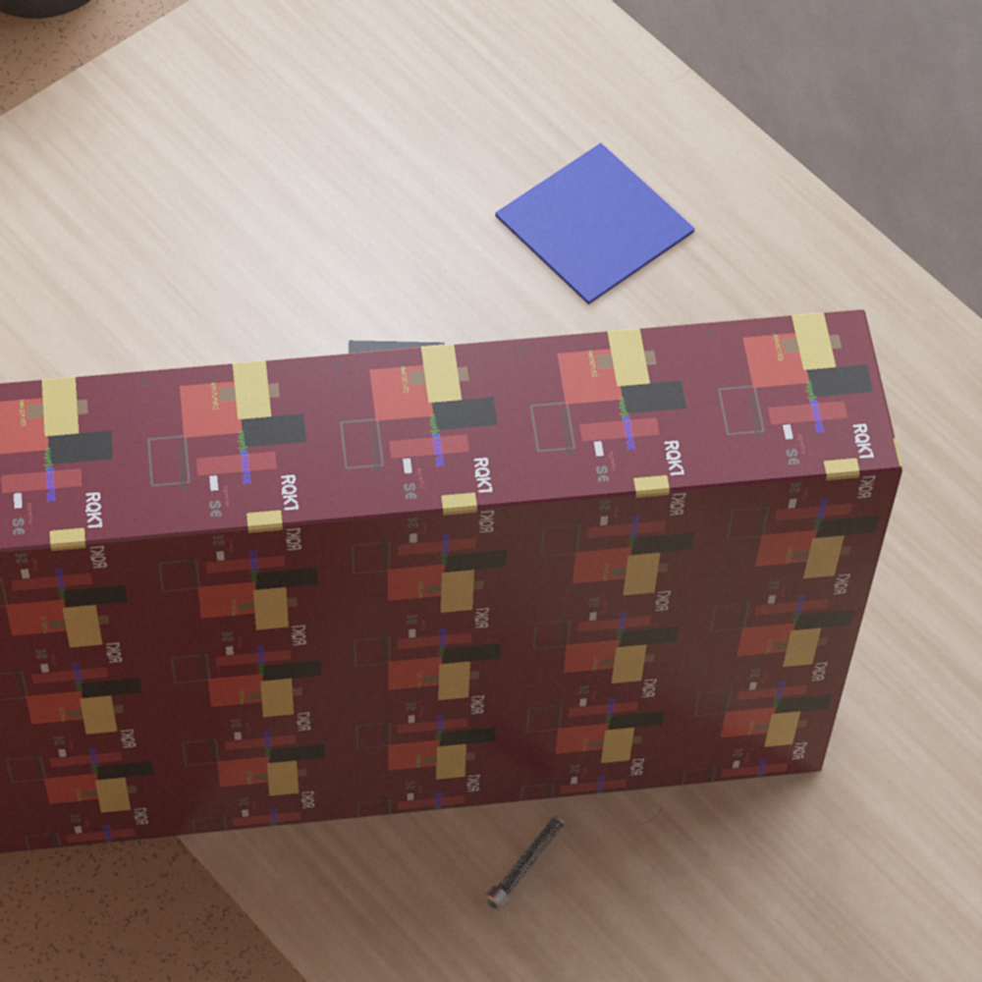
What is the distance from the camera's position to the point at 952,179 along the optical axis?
153.6 cm

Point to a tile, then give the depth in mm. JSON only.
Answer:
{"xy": [594, 223], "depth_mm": 1097}

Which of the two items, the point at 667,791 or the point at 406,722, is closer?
the point at 406,722

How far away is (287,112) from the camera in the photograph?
44.30 inches

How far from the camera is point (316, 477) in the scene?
815 mm

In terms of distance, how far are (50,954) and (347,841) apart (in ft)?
0.335

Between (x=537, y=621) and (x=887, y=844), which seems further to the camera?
(x=887, y=844)

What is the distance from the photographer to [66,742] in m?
0.897

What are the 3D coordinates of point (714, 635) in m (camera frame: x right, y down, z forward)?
(0.068, 0.044, 0.891)

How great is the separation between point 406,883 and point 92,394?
217mm

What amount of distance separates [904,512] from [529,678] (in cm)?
19.8

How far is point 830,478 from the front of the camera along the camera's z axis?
82.2 cm

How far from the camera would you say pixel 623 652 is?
2.928ft

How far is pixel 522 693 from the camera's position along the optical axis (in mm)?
907

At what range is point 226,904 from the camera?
950 mm

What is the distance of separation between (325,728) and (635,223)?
27.7cm

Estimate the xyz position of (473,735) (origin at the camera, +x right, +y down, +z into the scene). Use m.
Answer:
(-0.005, 0.077, 0.926)
